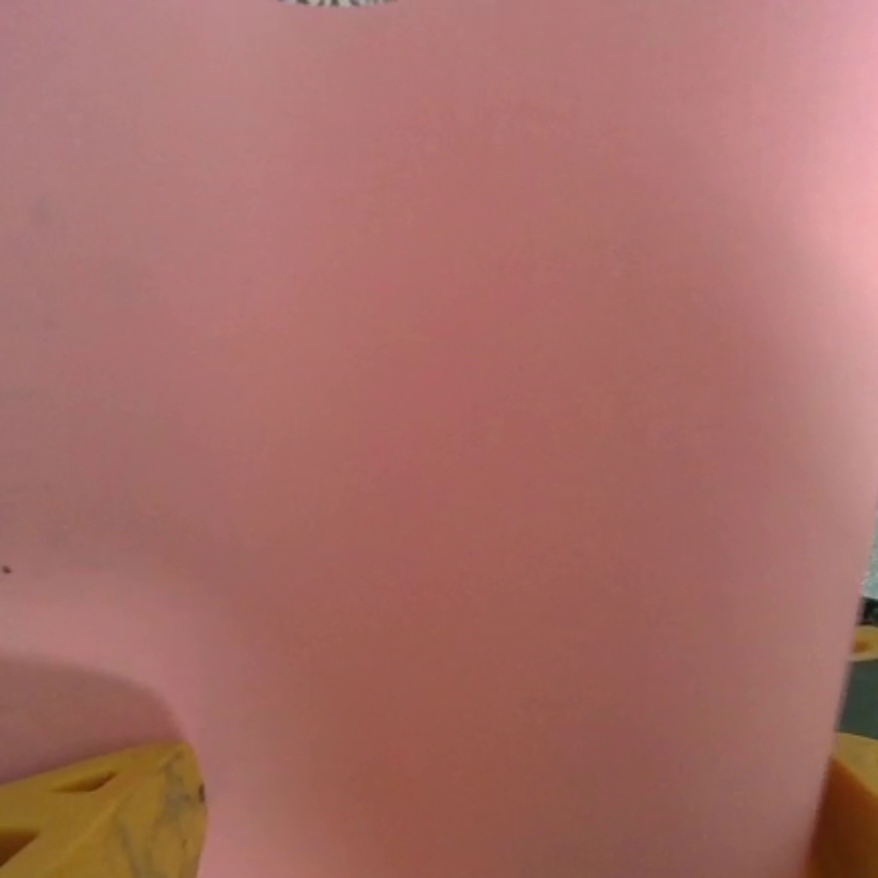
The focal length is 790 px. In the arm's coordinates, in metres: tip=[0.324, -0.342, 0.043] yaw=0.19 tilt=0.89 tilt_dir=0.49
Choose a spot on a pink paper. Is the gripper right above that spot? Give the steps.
Pink paper: pixel (439, 352)
Spot straight below the gripper: (493, 777)
Gap right in the image ≈ -0.004 m
Gap up in the image ≈ 0.050 m
Image right, in the arm's axes = (cos(yaw), sin(yaw)) = (cos(0.19), sin(0.19)) = (0.982, 0.189)
Image up, in the arm's axes = (-sin(yaw), cos(yaw)) = (-0.189, 0.982)
Move = gap right × image right + gap up × image up = -0.004 × (0.982, 0.189) + 0.050 × (-0.189, 0.982) = (-0.013, 0.048) m
Goal = tip + move = (0.324, -0.342) + (-0.013, 0.048) = (0.311, -0.294) m
Distance to move = √((-0.013)² + 0.048²) = 0.050 m
Lined up (within 0.02 m)? 0.050 ≥ 0.02, so no
